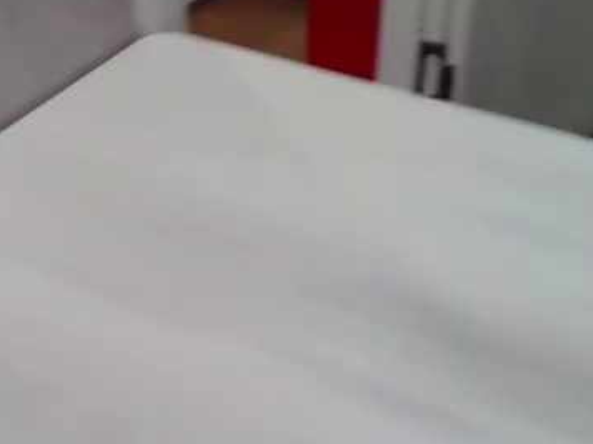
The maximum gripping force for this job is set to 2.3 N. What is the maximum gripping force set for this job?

The maximum gripping force is set to 2.3 N.

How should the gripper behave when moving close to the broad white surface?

It should approach slowly and avoid pressing or scraping against the surface.

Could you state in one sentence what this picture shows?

The picture shows a blurred view of an empty white tabletop, with red, brown and grey areas behind it.

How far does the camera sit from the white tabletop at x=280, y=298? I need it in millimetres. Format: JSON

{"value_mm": 636}

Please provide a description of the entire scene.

A smooth, pale surface with a rounded corner fills most of the view, and no objects are visible resting on it. Beyond its far edge are a red area, a brown area, a small dark fitting and some grey surfaces. The image is blurry overall.

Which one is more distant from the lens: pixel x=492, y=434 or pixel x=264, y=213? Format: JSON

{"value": "pixel x=264, y=213"}

